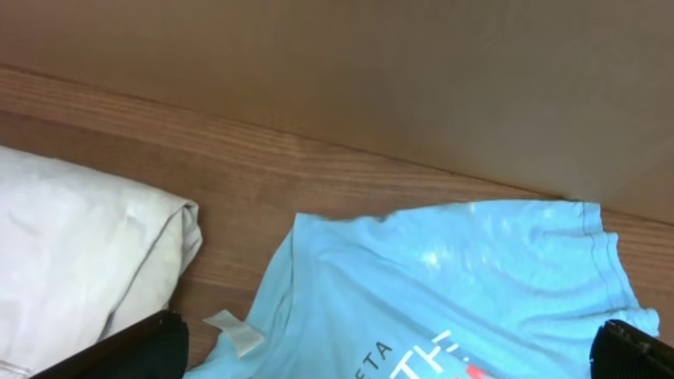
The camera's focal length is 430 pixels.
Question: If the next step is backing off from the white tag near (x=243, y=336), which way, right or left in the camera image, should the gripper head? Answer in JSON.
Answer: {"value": "right"}

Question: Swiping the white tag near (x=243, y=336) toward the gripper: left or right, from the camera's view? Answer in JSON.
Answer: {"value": "right"}

